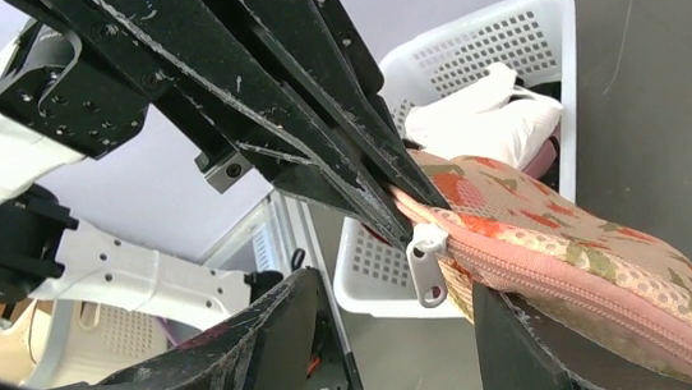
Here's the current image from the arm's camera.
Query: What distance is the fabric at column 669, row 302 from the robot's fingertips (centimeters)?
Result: 7.3
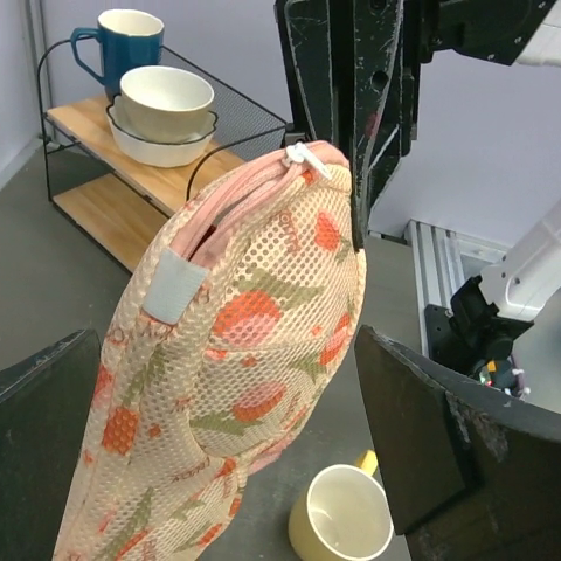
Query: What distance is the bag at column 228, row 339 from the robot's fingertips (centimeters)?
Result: 2.4
